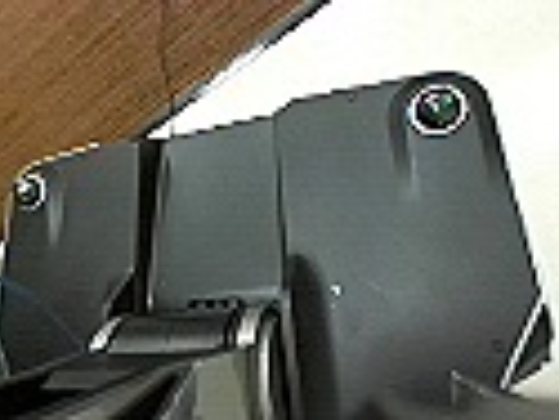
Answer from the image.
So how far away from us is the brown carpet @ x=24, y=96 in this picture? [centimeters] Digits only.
94.1

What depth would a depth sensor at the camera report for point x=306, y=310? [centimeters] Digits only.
39.3

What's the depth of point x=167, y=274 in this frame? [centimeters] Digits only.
49.2

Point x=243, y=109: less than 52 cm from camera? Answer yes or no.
No

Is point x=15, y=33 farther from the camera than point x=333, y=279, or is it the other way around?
point x=15, y=33

